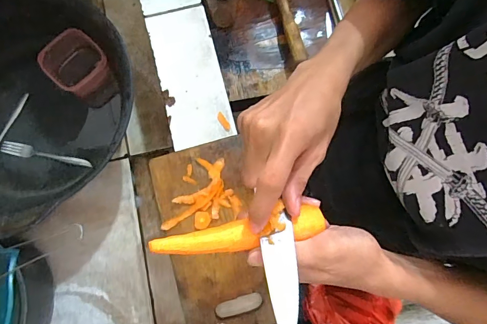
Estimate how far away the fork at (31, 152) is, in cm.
68.7
